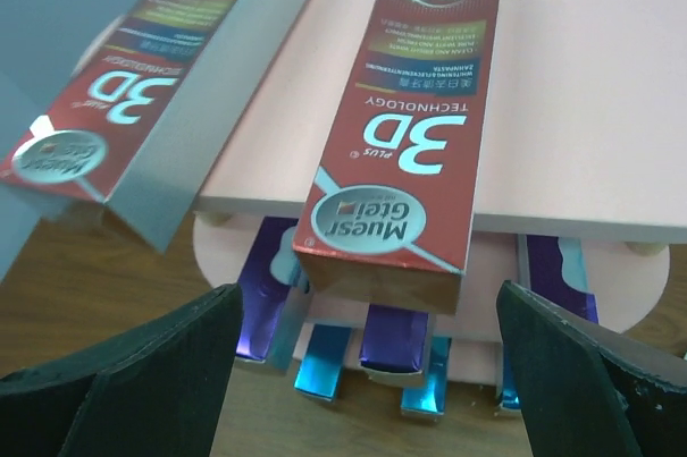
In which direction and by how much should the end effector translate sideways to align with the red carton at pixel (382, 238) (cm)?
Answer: 0.4 centimeters to the right
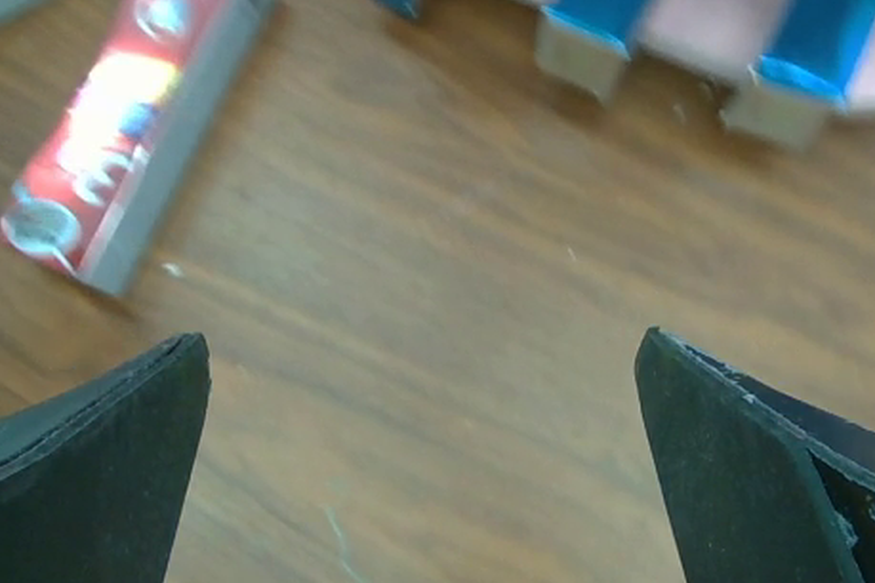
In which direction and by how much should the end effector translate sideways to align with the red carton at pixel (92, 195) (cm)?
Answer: 16.2 centimeters to the left
